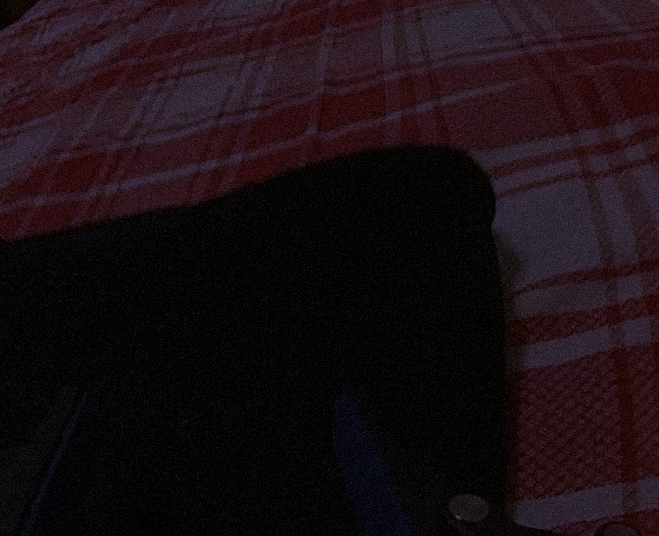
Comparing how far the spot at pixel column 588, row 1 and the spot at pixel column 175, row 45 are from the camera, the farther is the spot at pixel column 175, row 45.
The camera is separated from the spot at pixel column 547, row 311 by 144 mm.
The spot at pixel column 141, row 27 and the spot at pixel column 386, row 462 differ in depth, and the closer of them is the spot at pixel column 386, row 462.
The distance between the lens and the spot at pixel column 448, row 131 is 212 mm.
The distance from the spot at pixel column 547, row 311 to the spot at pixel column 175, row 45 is 364 mm.
